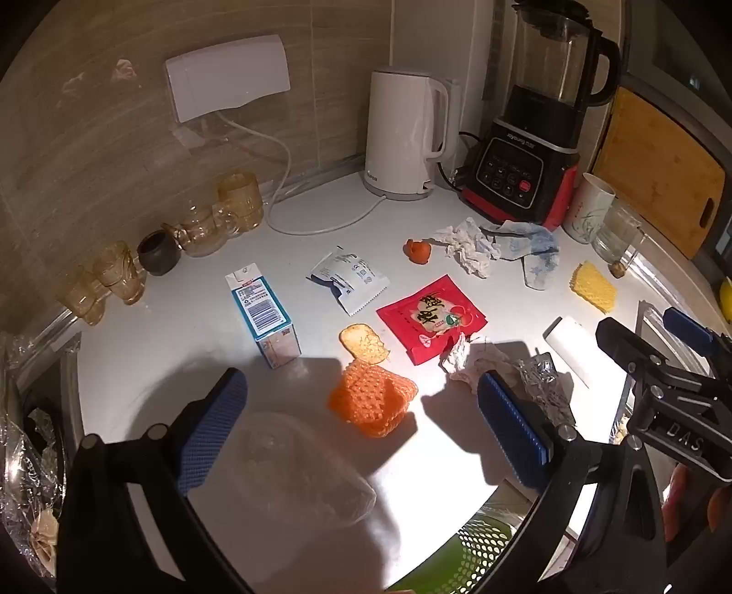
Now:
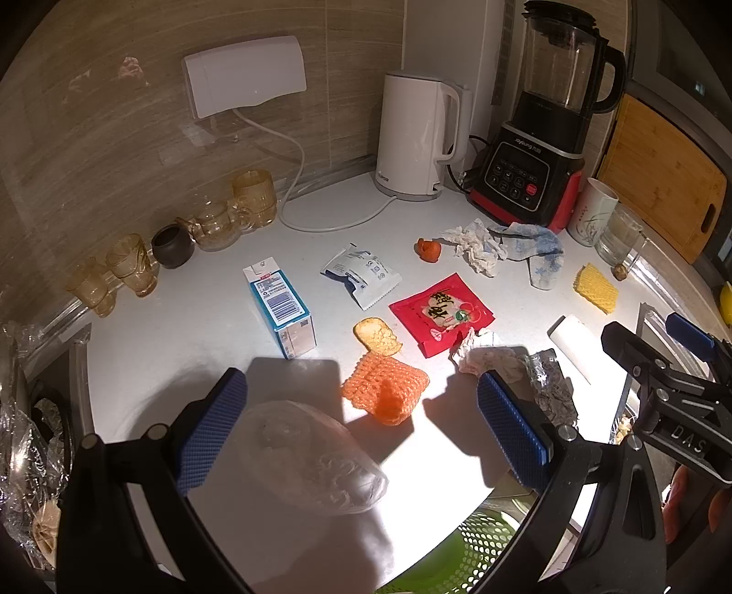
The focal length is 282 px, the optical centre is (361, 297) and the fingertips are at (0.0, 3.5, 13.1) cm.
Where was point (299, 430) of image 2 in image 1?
[284, 442]
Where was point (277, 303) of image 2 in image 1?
[257, 312]
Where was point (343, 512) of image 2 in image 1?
[329, 526]
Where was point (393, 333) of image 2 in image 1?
[380, 339]
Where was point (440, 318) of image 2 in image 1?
[429, 323]
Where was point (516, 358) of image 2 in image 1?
[510, 364]
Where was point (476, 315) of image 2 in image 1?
[467, 319]
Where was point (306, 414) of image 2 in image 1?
[291, 426]
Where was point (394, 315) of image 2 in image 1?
[382, 320]
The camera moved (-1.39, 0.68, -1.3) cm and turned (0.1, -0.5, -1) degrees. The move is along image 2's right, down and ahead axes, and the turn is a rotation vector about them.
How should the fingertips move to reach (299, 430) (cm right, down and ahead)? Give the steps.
Same point in image 1: (284, 442)
Lens distortion: too large to triangulate
Depth by eye ≈ 25.9 cm
Right of the camera ≈ -6.3 cm
Down from the camera ≈ 13.4 cm
From the fingertips = (right, down, depth) - fingertips = (-6.3, 13.4, 25.9) - (0.0, 3.5, 13.1) = (-6.3, 9.9, 12.8) cm
Would closing now pinch that exact spot? no
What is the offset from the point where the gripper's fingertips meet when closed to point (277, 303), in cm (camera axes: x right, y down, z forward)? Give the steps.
Same point in image 1: (257, 312)
Lens distortion: too large to triangulate
Depth by eye ≈ 28.5 cm
Right of the camera ≈ -8.8 cm
Down from the camera ≈ 0.6 cm
From the fingertips = (right, down, depth) - fingertips = (-8.8, 0.6, 28.5) - (0.0, 3.5, 13.1) = (-8.8, -2.9, 15.4) cm
Would closing now pinch that exact spot? no
